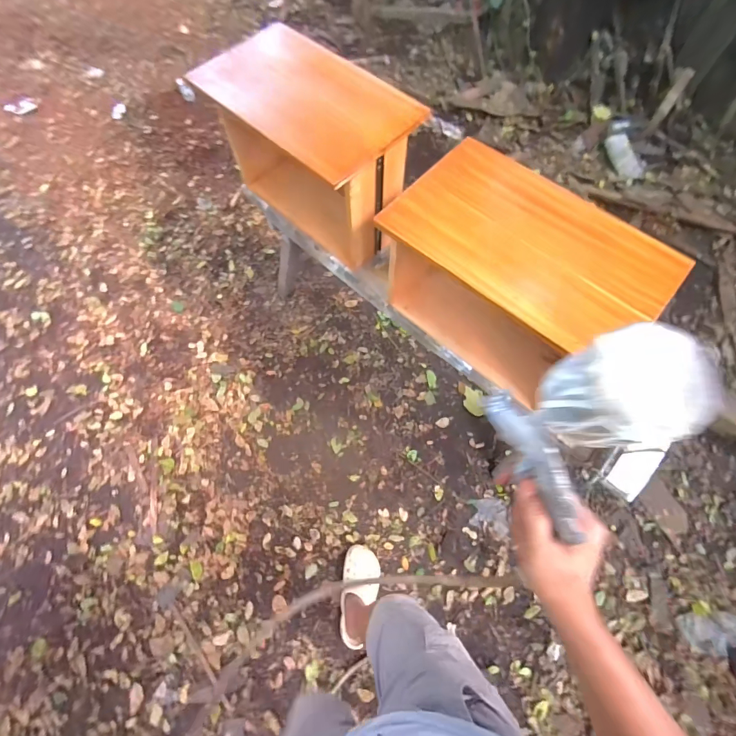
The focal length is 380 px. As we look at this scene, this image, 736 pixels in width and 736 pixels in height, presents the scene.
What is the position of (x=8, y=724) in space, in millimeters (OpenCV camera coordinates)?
(-961, 952, 1021)

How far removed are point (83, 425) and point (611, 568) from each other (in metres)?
1.815

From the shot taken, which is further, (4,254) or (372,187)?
(4,254)

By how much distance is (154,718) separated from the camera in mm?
1033

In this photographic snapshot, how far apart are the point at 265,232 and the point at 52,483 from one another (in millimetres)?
1227

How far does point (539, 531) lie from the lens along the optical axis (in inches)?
12.67

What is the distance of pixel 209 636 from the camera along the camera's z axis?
1123mm

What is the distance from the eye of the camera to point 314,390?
139.9 centimetres

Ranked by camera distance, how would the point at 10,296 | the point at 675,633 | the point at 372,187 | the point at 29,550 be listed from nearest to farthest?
the point at 372,187, the point at 675,633, the point at 29,550, the point at 10,296

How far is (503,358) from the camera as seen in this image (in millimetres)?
1047

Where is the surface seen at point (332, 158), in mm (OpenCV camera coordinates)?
(-77, -461, 842)

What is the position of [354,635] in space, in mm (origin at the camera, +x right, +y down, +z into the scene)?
(-39, 745, 1066)

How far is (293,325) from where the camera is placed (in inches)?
59.38

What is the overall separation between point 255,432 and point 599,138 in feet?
6.629

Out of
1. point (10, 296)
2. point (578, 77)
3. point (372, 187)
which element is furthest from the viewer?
point (578, 77)

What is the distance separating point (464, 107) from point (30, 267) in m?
2.088

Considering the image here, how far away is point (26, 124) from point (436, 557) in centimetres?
266.2

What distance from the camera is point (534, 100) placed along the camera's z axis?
1883 mm

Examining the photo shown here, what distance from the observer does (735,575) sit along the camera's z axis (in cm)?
114.0

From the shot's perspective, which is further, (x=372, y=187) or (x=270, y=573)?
(x=270, y=573)

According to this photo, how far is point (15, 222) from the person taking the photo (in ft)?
5.492

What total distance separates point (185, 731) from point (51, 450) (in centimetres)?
97.3

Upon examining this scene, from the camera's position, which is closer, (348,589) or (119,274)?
(348,589)
